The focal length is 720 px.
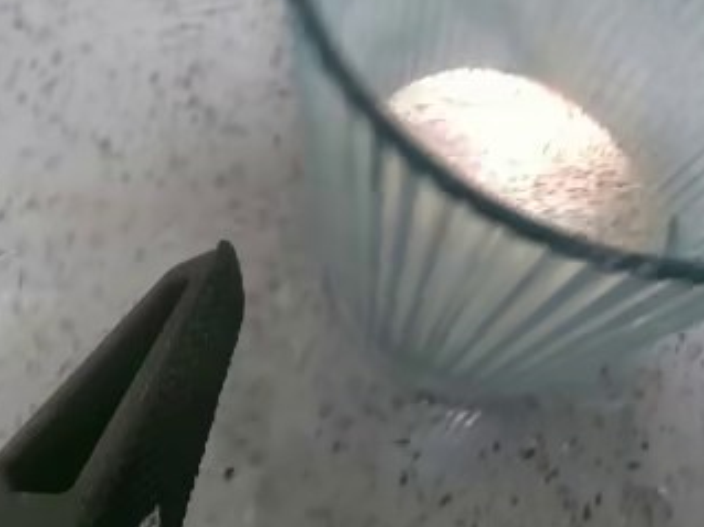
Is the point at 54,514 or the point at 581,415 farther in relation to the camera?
the point at 581,415

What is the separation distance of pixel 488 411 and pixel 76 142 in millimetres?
120

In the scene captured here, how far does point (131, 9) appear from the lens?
7.96 inches

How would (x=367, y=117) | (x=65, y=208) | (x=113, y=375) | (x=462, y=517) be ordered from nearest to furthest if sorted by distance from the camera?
(x=367, y=117) → (x=113, y=375) → (x=462, y=517) → (x=65, y=208)

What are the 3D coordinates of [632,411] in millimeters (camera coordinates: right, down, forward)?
(69, 37, 168)

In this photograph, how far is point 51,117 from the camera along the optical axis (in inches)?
7.45

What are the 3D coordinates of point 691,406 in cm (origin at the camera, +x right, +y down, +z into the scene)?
(8.6, 3.6, 16.9)

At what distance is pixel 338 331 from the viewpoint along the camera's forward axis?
0.172 metres

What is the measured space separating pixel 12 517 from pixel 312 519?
0.297 ft

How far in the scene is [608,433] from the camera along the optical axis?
0.545 feet

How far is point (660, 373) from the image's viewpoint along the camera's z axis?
0.172 meters

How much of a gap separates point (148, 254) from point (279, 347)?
0.125 ft

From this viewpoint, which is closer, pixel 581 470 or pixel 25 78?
pixel 581 470

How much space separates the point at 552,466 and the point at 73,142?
14.0cm

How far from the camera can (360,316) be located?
174 mm

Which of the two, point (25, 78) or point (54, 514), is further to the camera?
point (25, 78)

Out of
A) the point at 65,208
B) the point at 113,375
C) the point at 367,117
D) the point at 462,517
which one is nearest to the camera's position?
the point at 367,117

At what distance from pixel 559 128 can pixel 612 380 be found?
0.223ft

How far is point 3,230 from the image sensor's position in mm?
178

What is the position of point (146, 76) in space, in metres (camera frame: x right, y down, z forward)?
(-0.052, -0.048, 0.195)

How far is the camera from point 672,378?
0.564ft

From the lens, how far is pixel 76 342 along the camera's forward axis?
16.9 cm
